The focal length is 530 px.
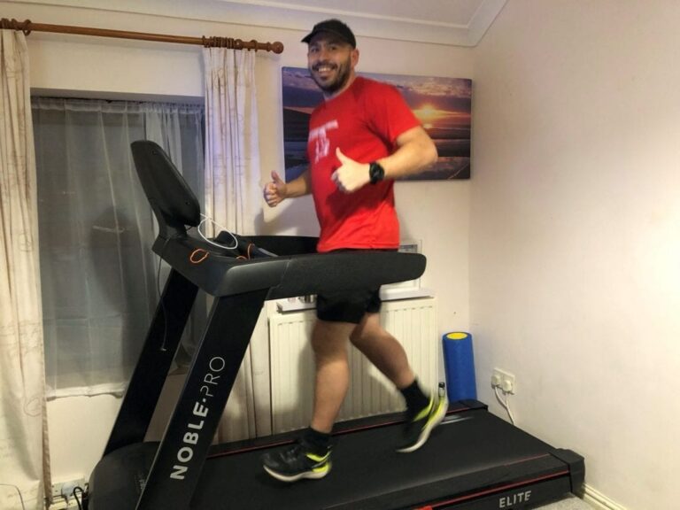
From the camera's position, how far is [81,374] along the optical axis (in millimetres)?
2184

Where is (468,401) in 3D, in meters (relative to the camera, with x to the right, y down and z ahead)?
(0.58, 0.66, 2.36)

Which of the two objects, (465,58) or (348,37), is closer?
(348,37)

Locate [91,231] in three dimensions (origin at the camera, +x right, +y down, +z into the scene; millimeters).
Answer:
(-1026, -97, 2176)

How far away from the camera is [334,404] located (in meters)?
1.64

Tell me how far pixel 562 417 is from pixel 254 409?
123 cm

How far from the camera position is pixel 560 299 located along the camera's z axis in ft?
6.86

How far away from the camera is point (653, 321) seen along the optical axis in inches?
67.6

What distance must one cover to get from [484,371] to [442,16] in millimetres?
1673

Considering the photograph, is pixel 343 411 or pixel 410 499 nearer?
pixel 410 499

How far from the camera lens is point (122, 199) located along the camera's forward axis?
2199 mm

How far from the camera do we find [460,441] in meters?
1.99

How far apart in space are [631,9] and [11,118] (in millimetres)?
2087

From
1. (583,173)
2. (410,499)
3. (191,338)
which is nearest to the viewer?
(410,499)

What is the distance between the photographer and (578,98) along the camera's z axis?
6.39ft

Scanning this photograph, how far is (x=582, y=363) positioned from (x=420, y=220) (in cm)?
94

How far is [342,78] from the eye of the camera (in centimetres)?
171

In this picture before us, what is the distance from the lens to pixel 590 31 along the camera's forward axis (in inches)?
74.0

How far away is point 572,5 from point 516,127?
0.50m

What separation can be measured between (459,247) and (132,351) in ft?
5.23

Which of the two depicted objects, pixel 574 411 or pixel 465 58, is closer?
pixel 574 411

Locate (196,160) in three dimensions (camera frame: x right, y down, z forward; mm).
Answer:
(-627, -411, 2293)

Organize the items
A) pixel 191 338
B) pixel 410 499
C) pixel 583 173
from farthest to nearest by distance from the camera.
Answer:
pixel 191 338
pixel 583 173
pixel 410 499
